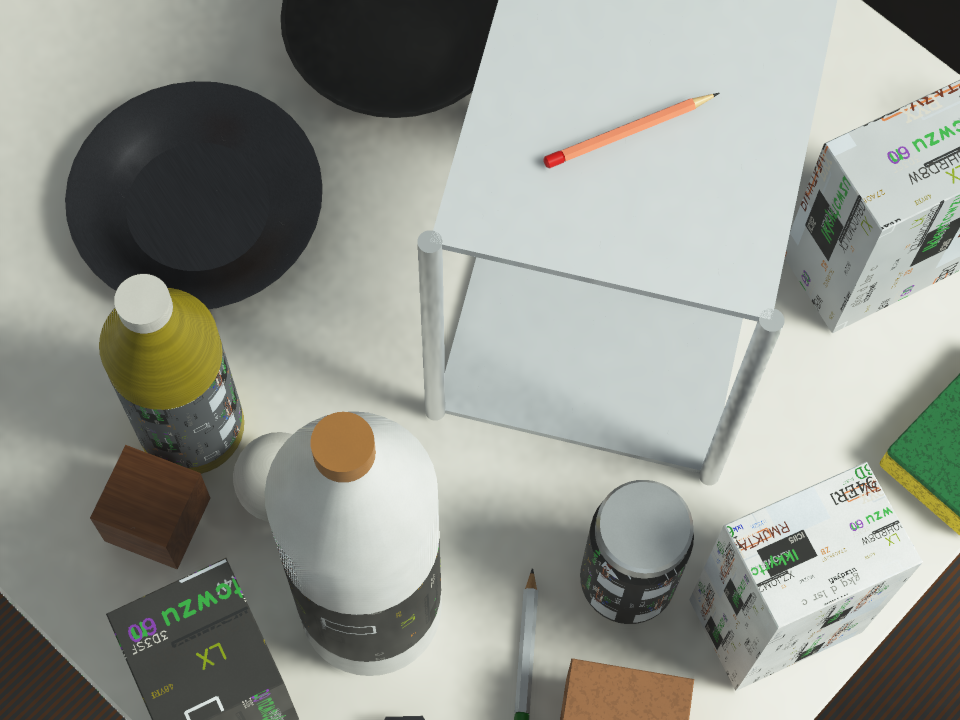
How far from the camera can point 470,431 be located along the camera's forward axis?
120.4 centimetres

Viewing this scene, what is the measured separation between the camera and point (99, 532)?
1.155 meters

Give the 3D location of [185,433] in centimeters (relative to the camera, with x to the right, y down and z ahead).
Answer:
(-17.7, 4.4, 111.9)

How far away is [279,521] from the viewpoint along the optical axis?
92.9 cm

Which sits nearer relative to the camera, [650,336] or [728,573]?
[728,573]

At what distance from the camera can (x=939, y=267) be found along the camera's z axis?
3.992ft

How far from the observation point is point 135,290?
101.7 centimetres

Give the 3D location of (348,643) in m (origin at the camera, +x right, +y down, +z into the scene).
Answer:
(-0.075, 0.162, 1.066)

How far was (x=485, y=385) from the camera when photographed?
1209 mm

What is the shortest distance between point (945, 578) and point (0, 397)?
1.090 m

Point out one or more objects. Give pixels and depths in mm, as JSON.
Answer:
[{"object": "pencil", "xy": [526, 649], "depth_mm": 1142}]

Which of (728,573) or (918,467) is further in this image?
(918,467)

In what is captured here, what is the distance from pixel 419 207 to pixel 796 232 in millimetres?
253

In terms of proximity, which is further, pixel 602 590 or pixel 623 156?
pixel 602 590

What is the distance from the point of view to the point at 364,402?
1210 mm

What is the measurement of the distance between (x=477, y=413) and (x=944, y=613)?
888 millimetres

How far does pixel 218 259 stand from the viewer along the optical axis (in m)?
1.243

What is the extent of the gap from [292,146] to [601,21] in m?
0.309
